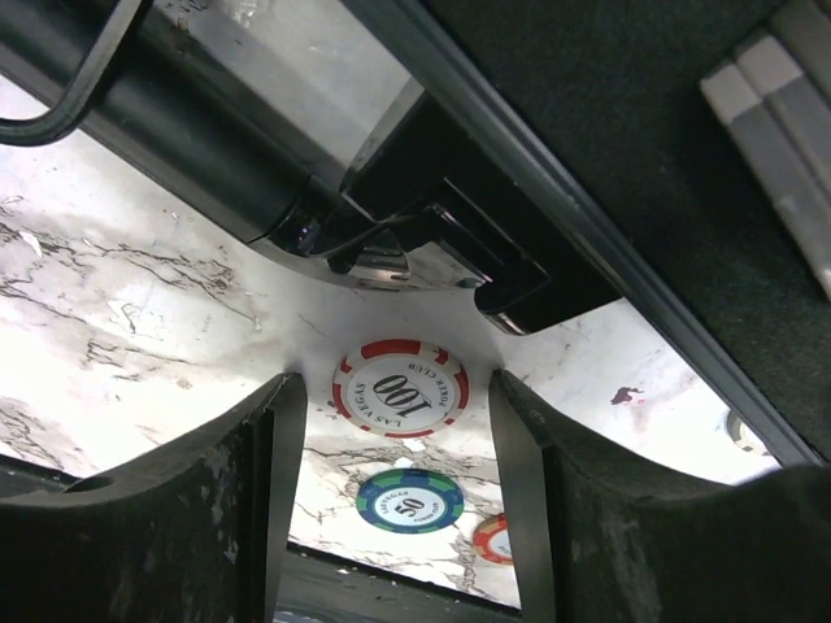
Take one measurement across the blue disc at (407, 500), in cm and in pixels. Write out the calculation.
Actual span ≈ 3.9 cm
Edges: (357, 500), (462, 500)
Apparent span = 462 - 357 = 105 px
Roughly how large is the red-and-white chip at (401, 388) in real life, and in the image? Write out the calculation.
Actual span ≈ 4.0 cm
Edges: (332, 394), (467, 383)
Apparent span = sqrt((467 - 332)^2 + (394 - 383)^2) = 135 px
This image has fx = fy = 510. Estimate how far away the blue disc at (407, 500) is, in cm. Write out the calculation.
Distance = focal length * actual span / apparent span = 510 * 3.9 / 105 = 18.9 cm
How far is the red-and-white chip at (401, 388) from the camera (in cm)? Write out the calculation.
Distance = focal length * actual span / apparent span = 510 * 4.0 / 135 = 15.1 cm
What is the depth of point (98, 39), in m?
0.069
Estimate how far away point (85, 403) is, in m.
0.157
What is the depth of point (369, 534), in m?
0.207
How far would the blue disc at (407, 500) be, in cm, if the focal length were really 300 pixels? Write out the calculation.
Distance = focal length * actual span / apparent span = 300 * 3.9 / 105 = 11.1 cm
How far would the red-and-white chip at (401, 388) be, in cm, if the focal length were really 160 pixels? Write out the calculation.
Distance = focal length * actual span / apparent span = 160 * 4.0 / 135 = 4.7 cm
